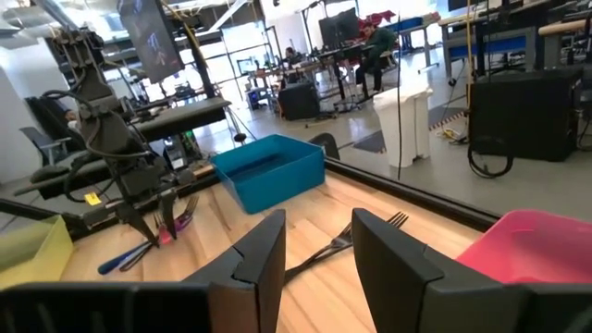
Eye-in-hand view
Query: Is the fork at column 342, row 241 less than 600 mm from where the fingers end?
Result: Yes.
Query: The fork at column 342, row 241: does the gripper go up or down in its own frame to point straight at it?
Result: Down.
